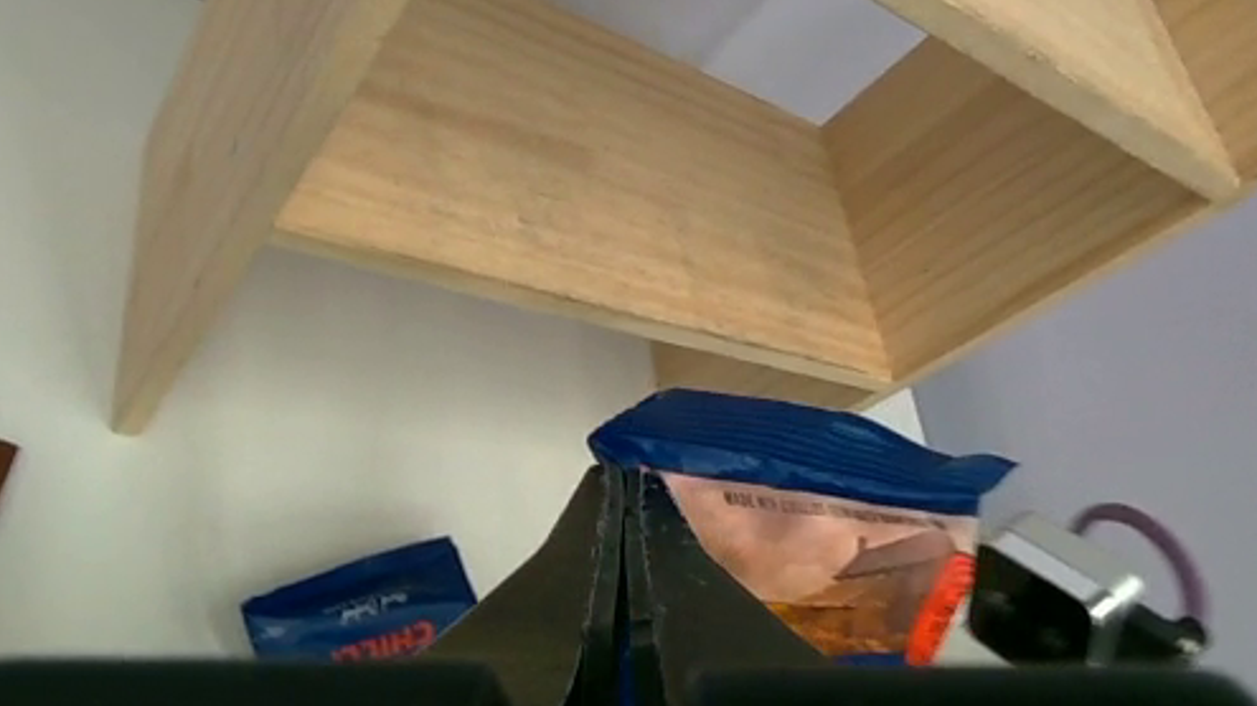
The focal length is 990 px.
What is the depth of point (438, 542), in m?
0.580
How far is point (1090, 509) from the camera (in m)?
0.910
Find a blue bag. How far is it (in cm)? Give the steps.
Position in the image: (389, 603)
Opposite edges: (252, 641), (468, 584)
Size in pixels = sqrt((468 - 252)**2 + (641 - 584)**2) = 223 px
True size ~ 12.1 cm
Distance from the camera = focal length * true size / size in pixels = 990 * 12.1 / 223 = 53.7 cm
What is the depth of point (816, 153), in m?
0.664
